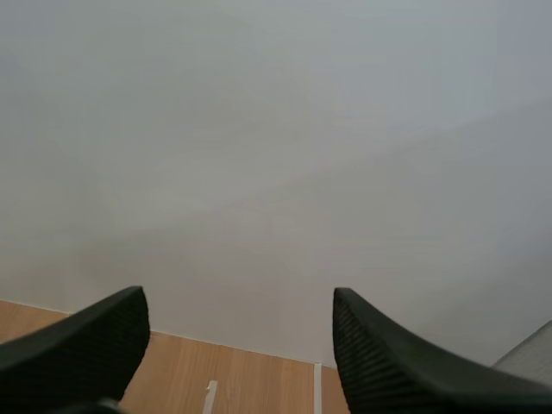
Out of point (295,233) and point (501,337), closest to the camera is point (295,233).
Taking depth into account, point (501,337) and point (295,233) are 35.3 centimetres apart.
The z-distance from the camera to point (323,300) is 45.8 centimetres.
Point (49,373) and point (125,229) are 36.5 centimetres apart.
Measured point to point, point (298,257) and point (323,300) are 9.1 centimetres apart.
Of point (49,373) and point (10,242), the one in front from the camera's view is point (49,373).
